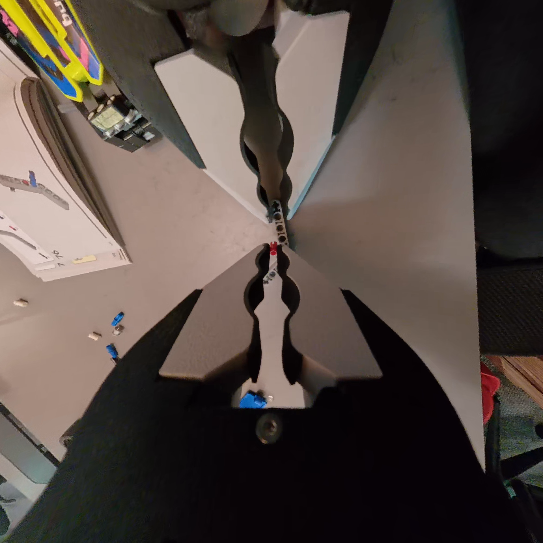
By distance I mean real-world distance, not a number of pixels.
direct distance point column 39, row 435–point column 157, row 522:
491 mm
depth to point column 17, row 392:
307 mm
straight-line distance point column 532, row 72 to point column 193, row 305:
175 mm
